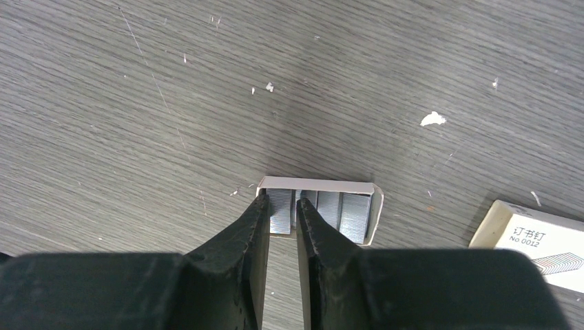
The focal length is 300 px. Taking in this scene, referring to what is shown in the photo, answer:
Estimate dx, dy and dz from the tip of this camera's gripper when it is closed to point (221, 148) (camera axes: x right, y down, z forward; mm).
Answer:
(-31, -28, 3)

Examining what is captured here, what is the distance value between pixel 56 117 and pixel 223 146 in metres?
0.09

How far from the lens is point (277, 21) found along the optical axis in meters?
0.13

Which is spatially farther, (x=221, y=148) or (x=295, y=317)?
(x=295, y=317)

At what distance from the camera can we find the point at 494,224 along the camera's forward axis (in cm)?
14.0

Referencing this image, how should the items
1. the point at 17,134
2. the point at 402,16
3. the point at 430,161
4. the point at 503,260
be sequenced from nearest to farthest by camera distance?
the point at 503,260 → the point at 402,16 → the point at 430,161 → the point at 17,134

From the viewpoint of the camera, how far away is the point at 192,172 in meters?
0.16

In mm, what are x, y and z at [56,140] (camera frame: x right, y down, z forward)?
(-130, -16, 164)

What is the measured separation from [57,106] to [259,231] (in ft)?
0.45

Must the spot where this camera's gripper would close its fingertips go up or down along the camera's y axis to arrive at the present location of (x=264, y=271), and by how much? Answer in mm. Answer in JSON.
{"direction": "down", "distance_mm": 24}

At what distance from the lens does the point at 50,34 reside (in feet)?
0.46

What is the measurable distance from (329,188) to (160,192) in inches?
3.75

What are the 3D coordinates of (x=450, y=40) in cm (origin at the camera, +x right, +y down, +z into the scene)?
(6.6, -5.2, 12.0)

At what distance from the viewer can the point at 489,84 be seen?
125 mm

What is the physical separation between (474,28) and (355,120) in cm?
5.8

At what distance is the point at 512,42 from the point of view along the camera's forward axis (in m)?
0.12

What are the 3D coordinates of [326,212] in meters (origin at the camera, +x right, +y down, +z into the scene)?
(0.019, 0.022, 0.151)

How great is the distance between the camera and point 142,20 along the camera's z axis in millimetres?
133

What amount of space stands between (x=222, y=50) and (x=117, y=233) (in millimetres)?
132

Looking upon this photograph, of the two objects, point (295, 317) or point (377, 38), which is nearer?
point (377, 38)

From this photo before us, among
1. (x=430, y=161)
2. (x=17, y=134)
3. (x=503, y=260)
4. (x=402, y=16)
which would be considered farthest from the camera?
(x=17, y=134)

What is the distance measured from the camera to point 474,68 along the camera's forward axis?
0.12 meters

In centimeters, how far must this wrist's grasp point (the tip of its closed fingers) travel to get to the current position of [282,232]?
1.9

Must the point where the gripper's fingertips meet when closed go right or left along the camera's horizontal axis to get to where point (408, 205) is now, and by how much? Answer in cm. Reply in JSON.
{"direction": "right", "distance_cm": 6.4}

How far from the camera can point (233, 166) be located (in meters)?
0.16

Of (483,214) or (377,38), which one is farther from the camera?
(483,214)

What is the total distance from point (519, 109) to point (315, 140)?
0.293ft
